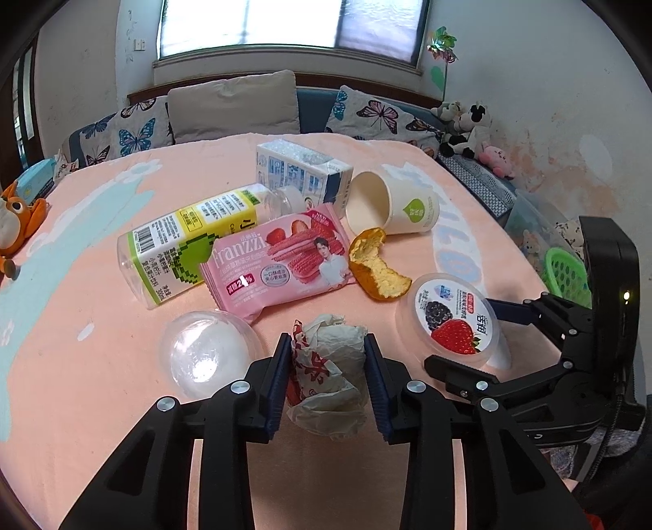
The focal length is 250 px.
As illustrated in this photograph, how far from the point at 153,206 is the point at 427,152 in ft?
4.067

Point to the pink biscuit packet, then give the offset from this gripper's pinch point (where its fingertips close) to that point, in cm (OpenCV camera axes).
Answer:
(281,265), offset (-3.0, -4.3, 4.4)

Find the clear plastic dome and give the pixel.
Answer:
(208, 355)

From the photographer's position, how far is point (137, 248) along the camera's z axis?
13.5 cm

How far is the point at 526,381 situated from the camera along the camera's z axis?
9.6 cm

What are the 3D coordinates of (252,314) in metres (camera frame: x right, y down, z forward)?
(-0.049, 0.025, 0.161)

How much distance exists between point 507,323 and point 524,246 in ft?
2.515

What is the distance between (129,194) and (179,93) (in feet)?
2.997

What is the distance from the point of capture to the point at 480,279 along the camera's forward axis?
24.0cm

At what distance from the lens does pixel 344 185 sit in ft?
0.773

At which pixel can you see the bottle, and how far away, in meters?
(183, 245), 0.154 meters

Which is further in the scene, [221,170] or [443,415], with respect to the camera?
[221,170]

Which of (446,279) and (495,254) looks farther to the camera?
(495,254)

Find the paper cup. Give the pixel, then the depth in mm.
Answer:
(393, 208), 206 mm

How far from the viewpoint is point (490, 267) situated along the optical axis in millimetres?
257

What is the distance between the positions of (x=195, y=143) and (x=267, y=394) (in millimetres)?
532

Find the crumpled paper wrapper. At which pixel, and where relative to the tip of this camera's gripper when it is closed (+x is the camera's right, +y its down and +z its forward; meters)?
(328,379), offset (0.002, 0.007, -0.034)

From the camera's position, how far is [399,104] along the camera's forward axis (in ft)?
3.497

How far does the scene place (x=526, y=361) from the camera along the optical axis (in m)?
0.172

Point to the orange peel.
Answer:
[377,267]

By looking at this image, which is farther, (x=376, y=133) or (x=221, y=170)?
(x=376, y=133)

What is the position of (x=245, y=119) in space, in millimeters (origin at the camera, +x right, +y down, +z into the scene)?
(-341, -673, 875)

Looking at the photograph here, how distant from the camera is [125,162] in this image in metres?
0.355
